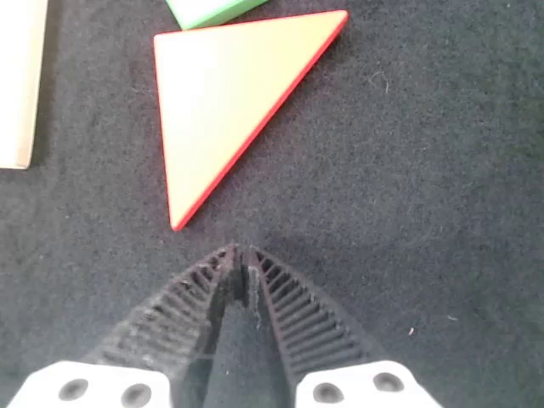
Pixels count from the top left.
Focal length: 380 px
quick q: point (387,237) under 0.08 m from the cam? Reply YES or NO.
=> NO
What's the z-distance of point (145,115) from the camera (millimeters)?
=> About 141 mm
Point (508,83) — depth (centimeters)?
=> About 13.8 cm
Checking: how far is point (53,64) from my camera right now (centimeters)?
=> About 14.3 cm
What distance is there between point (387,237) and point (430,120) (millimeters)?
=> About 45 mm
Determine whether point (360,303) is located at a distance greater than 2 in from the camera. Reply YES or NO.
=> YES
